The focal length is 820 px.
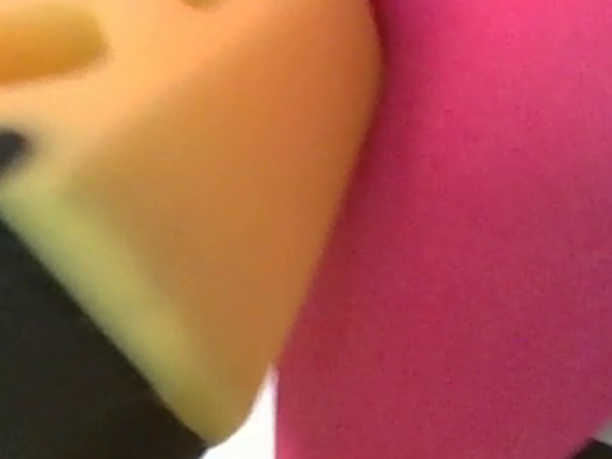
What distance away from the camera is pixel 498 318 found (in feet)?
0.244

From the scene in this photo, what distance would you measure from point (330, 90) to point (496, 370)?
0.029 metres

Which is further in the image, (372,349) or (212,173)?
(372,349)

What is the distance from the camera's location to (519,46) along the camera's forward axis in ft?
0.223

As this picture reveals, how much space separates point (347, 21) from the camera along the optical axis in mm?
71

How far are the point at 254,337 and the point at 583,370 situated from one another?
0.027 meters

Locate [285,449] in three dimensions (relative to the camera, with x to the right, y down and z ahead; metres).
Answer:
(-0.003, 0.027, 0.100)

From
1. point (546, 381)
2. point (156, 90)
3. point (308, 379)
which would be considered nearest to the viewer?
point (156, 90)

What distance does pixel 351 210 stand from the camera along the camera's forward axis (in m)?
0.084

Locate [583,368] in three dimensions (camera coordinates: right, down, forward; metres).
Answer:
(0.022, 0.011, 0.069)

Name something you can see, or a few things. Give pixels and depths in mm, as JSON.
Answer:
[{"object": "sheet", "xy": [552, 210], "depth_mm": 69}]

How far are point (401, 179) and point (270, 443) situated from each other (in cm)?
4.5

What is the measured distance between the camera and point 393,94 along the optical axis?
0.077 meters

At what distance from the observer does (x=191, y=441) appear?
0.216 ft

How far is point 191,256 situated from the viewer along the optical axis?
5.5 centimetres

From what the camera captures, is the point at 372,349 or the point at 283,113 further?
the point at 372,349

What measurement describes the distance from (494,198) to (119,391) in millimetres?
35

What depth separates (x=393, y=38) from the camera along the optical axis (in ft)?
0.248
